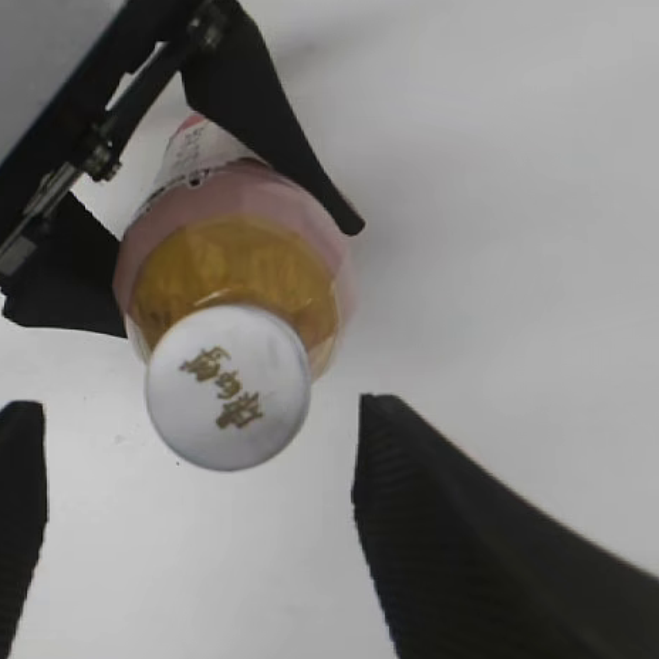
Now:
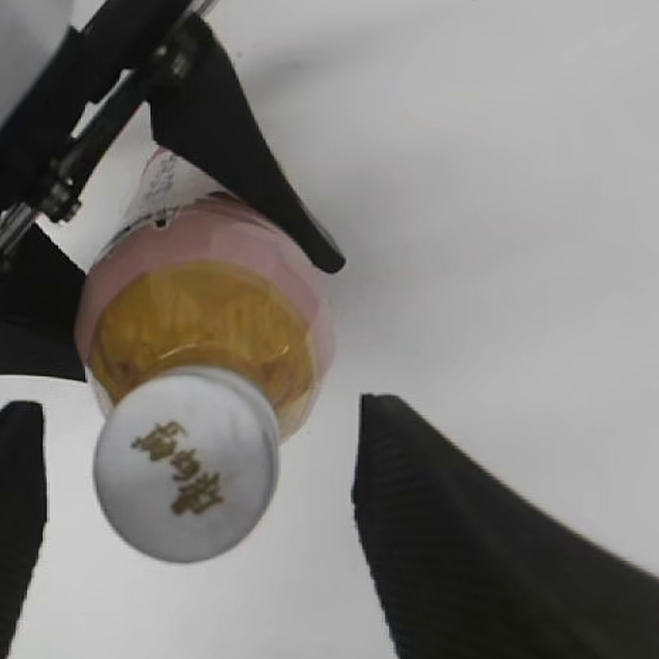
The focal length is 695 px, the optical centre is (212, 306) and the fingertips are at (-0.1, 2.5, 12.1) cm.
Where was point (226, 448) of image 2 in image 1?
[265, 370]
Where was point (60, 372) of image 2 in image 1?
[96, 328]
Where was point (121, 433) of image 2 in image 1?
[170, 358]
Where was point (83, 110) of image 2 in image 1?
[120, 80]
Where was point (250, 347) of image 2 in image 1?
[280, 294]
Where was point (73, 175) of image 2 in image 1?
[111, 138]
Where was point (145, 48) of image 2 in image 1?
[181, 20]
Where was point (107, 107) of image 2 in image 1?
[142, 76]
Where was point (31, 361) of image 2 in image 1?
[70, 317]
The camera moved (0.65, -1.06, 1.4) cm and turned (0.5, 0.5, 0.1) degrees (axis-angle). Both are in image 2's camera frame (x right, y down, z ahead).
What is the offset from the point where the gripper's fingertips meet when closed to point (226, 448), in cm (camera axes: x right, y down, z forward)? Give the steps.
In image 1: (265, 370)
Lens distortion: small
Without the rotation = (265, 370) rotated by (-0.5, -0.5, -0.1) degrees = (259, 376)
Parallax in y = 376 - 448 = -72 px
Pixels from centre = 376 - 306 = 70 px
Depth = (focal length * move down - pixels from centre * move ahead) / parallax = (695 * (-1.06) - 70 * 1.4) / (-72) = (-736.7 - 98) / (-72) = -834.7 / (-72) = 11.6 cm
Right of the camera = (x - centre x) * depth / focal length = (226 - 212) * 11.6 / 695 = 0.2 cm
Down from the camera = (y - centre y) * depth / focal length = (448 - 306) * 11.6 / 695 = 2.4 cm
Offset = (right, down, depth) - fingertips = (0.2, 2.4, 11.6) - (-0.1, 2.5, 12.1) = (0.3, -0.1, -0.5) cm
If I closed now, would that point be between the fingertips? yes
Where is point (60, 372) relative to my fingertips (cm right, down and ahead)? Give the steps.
In image 1: (96, 328)
Lens distortion: small
Without the rotation = (96, 328) rotated by (-0.5, -0.5, -0.1) degrees = (90, 334)
Parallax in y = 334 - 372 = -38 px
Pixels from centre = 334 - 306 = 28 px
Depth = (focal length * move down - pixels from centre * move ahead) / parallax = (695 * (-1.06) - 28 * 1.4) / (-38) = (-736.7 - 39.2) / (-38) = -775.9 / (-38) = 20.4 cm
Right of the camera = (x - centre x) * depth / focal length = (60 - 212) * 20.4 / 695 = -4.5 cm
Down from the camera = (y - centre y) * depth / focal length = (372 - 306) * 20.4 / 695 = 1.9 cm
Offset = (right, down, depth) - fingertips = (-4.5, 1.9, 20.4) - (-0.1, 2.5, 12.1) = (-4.4, -0.6, 8.3) cm
If I closed now, would that point be between the fingertips? no
